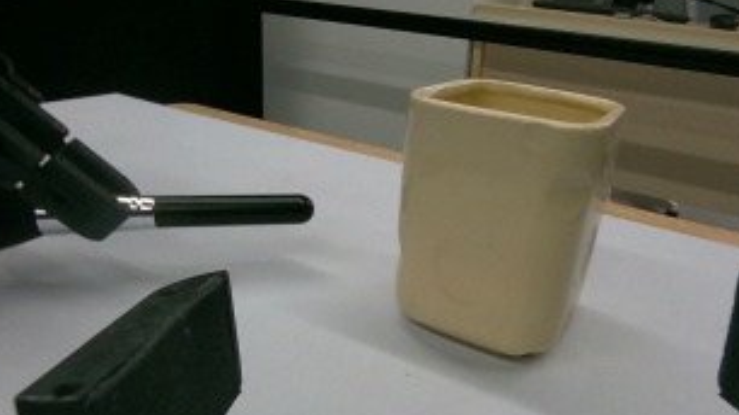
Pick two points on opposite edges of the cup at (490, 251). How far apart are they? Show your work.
Actual size ≈ 13.1 cm
Opposite edges: (474, 345), (521, 84)
Apparent size = sqrt((521 - 474)^2 + (345 - 84)^2) = 265 px
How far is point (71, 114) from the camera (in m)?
0.545
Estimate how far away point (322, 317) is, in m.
0.258
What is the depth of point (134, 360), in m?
0.064
